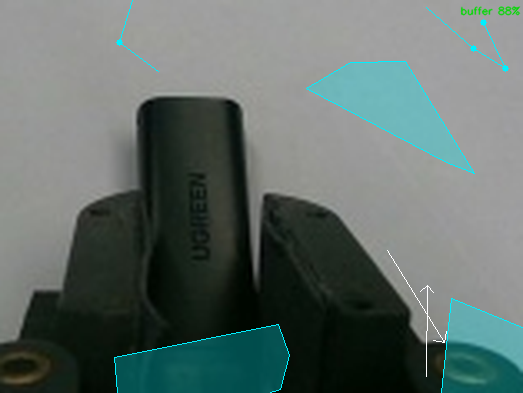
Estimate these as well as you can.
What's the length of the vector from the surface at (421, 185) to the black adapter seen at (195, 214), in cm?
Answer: approximately 5.5 cm
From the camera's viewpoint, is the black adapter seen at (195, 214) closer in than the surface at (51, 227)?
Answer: yes
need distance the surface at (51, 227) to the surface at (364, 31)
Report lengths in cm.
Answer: approximately 7.8 cm
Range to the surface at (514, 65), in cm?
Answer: approximately 15.7 cm
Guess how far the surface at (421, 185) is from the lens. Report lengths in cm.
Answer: approximately 13.5 cm
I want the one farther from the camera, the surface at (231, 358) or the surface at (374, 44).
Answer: the surface at (374, 44)
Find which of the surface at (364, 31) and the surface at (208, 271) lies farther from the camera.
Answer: the surface at (364, 31)
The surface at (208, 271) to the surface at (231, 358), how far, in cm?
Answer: approximately 1.1 cm
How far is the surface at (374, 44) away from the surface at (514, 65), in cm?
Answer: approximately 2.8 cm
